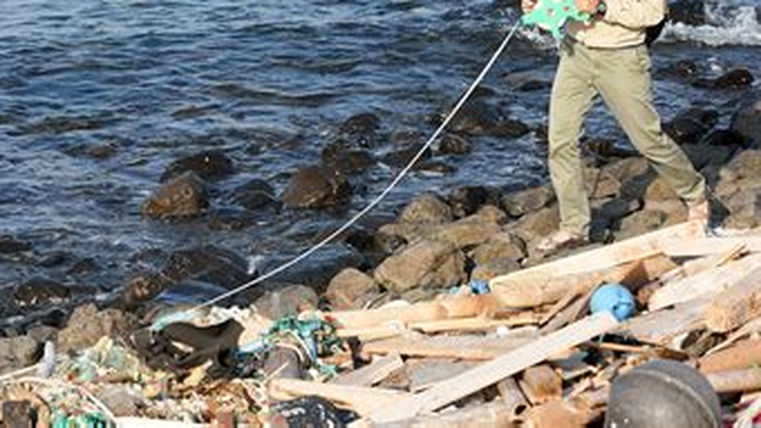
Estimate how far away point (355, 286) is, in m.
11.352
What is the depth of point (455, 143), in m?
14.898
